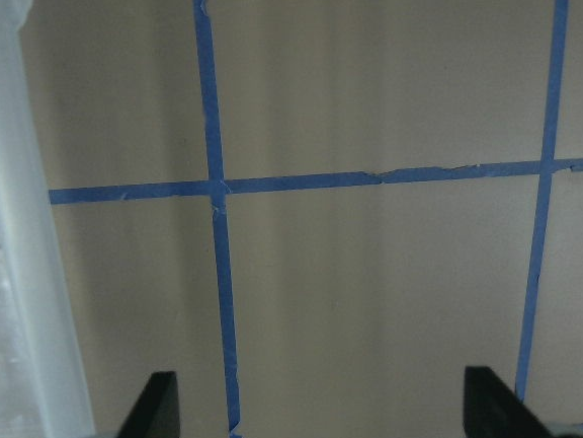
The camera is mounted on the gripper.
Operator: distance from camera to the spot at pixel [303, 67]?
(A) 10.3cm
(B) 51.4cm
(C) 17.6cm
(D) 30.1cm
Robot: (D) 30.1cm
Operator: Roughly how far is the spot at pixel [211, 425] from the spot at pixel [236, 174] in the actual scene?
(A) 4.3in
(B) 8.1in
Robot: (B) 8.1in
